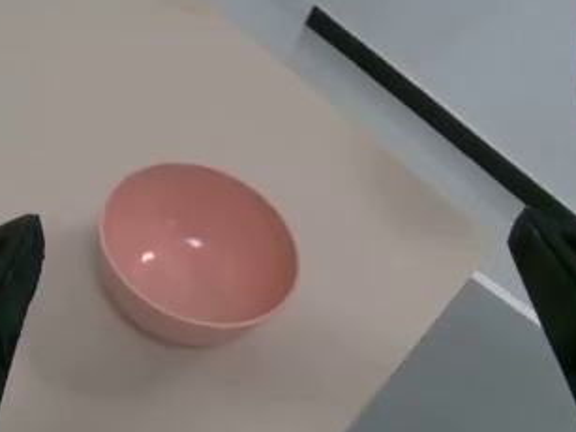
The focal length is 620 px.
[request] Let me know the depth of the surface at (130, 408).
[reply] 0.404 m
[request] Can you tell how far the surface at (15, 262) is from the camera?
[reply] 0.105 m
[request] How much farther from the viewer is the surface at (501, 425) than the surface at (372, 200)?
[reply] 0.111 m
[request] Say the depth of the surface at (224, 303).
[reply] 0.482 m
[request] Tell me the distance between the surface at (372, 200) and the surface at (224, 303).
[reply] 0.254 m
[request] Compute the depth of the surface at (288, 372) in camera coordinates.
[reply] 0.475 m
[request] Judging from the image, how far is the surface at (130, 408) from the surface at (143, 181)?
[reply] 0.173 m
[request] What is the depth value of the surface at (143, 181)?
[reply] 0.473 m
